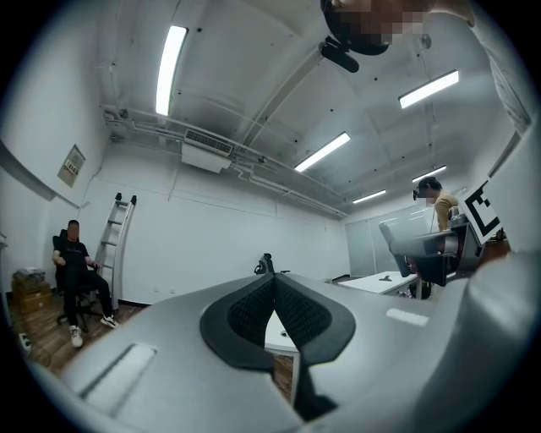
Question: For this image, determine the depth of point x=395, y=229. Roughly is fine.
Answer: ~1305 cm

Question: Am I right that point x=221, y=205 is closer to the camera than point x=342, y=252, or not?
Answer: yes

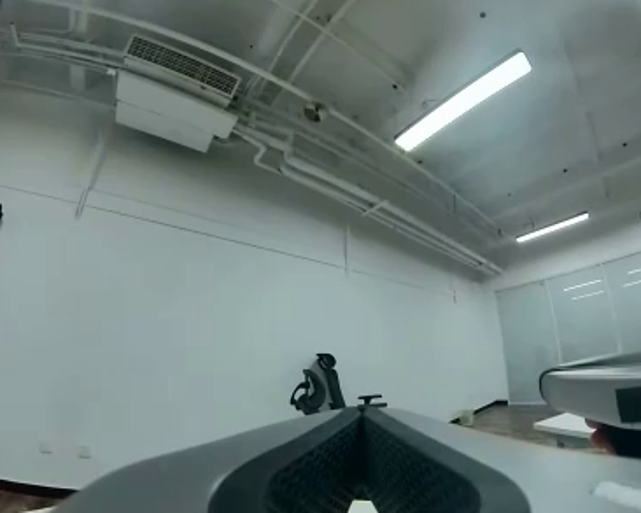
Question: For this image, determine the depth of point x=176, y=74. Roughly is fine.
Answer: ~604 cm

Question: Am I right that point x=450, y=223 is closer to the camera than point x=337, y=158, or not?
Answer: no

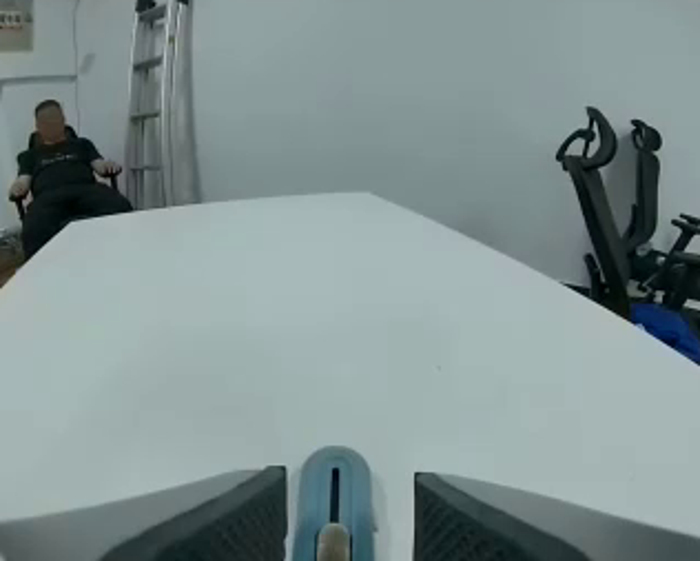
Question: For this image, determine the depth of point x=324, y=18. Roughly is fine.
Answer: ~671 cm

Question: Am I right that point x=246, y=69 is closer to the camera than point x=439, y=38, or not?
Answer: no

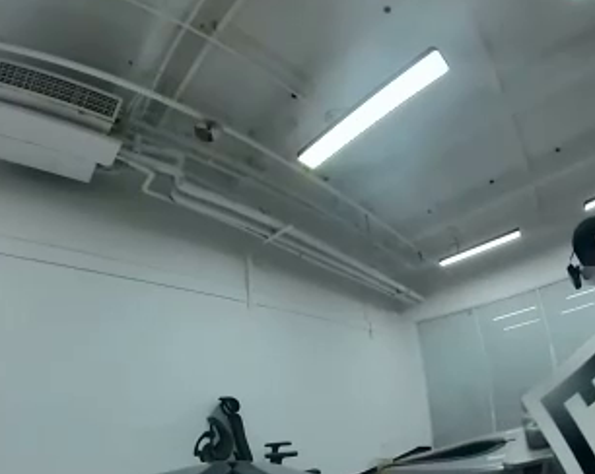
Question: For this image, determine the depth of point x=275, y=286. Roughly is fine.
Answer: ~1204 cm

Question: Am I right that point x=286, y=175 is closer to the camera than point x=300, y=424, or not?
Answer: no

